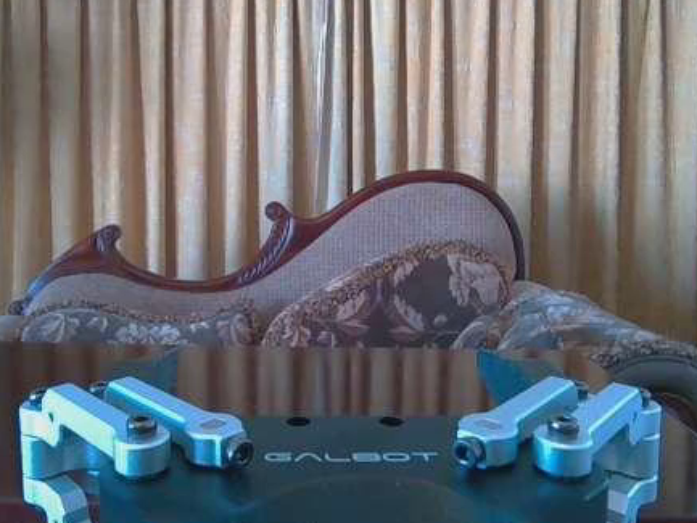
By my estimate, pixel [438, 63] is 258 centimeters from the camera.
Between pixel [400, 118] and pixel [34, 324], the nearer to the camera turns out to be pixel [34, 324].
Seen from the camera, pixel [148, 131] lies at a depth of 253 centimeters.
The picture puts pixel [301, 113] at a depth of 255 centimeters.
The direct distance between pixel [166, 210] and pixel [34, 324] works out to 89 centimeters.
